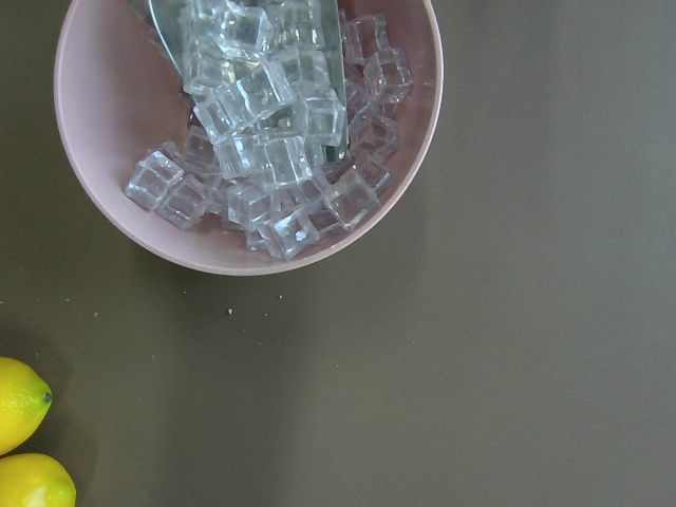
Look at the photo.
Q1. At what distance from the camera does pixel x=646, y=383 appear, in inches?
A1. Approximately 12.8 inches.

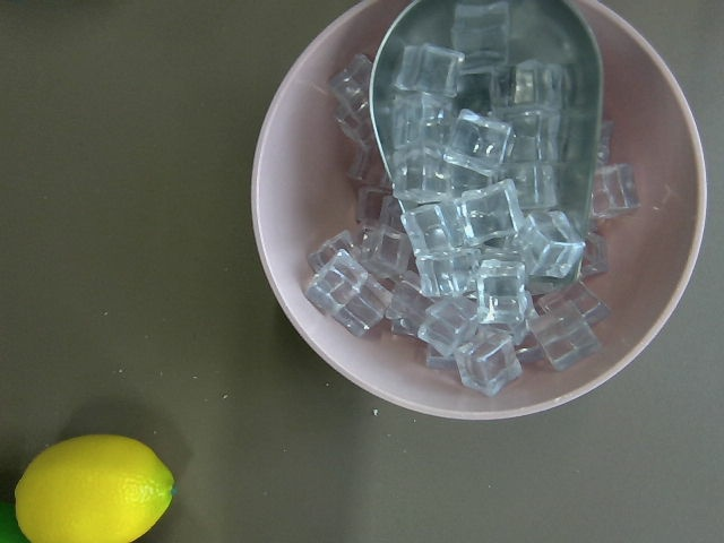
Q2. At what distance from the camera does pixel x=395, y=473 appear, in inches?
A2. Approximately 13.3 inches.

